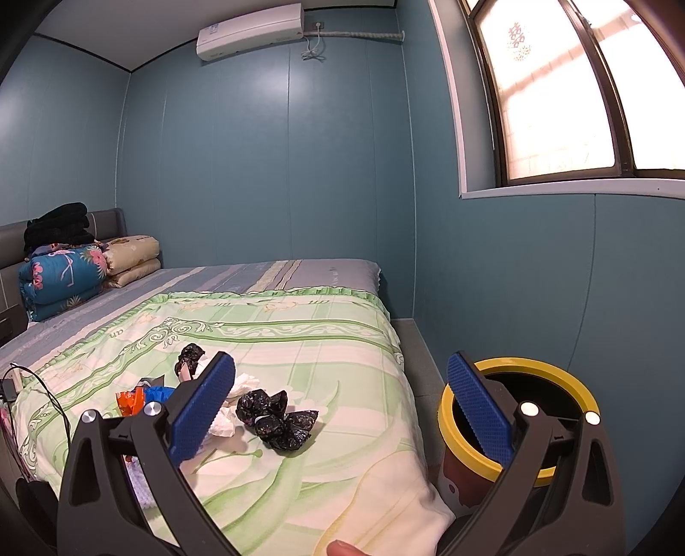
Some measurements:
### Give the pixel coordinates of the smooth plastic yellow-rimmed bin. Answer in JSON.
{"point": [552, 376]}

